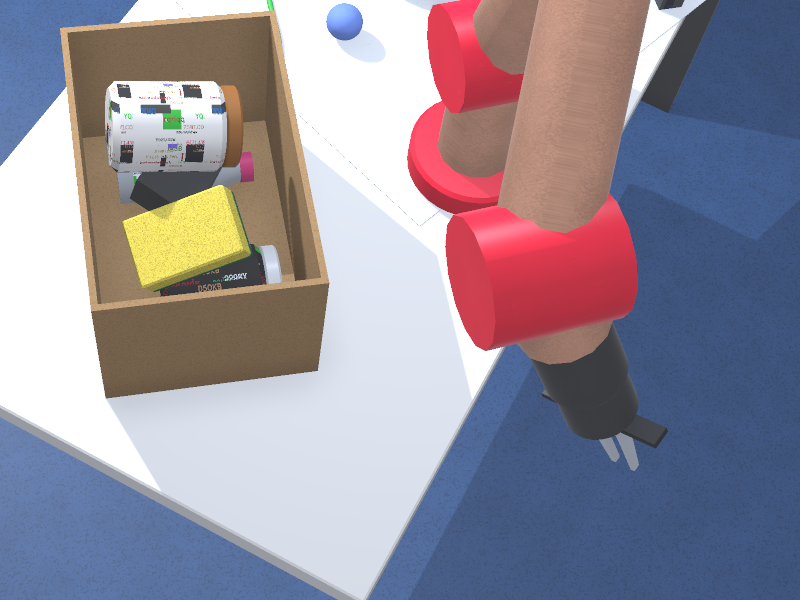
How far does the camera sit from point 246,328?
4.137 ft

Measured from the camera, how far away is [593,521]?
6.568 ft

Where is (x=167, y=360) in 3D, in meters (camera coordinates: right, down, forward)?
(-0.209, 0.054, 1.285)

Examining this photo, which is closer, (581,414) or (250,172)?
(581,414)

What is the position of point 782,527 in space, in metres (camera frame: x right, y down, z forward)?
(0.543, 0.323, 2.029)

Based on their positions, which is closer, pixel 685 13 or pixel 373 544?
pixel 373 544

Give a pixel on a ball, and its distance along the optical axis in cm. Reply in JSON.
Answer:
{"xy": [344, 21], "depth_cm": 152.9}

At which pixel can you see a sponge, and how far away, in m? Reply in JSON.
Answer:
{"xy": [187, 238], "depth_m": 1.268}

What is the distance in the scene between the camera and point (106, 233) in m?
1.410

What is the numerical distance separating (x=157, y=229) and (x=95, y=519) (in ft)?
2.520

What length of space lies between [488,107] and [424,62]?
232mm

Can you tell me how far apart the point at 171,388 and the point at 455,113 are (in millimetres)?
378

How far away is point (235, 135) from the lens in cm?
128.8

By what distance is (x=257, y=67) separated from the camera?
141.6 centimetres

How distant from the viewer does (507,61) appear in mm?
1266

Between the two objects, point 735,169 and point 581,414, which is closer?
point 581,414

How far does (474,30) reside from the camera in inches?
50.16

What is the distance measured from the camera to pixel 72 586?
1878 millimetres

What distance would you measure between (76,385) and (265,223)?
0.251 metres
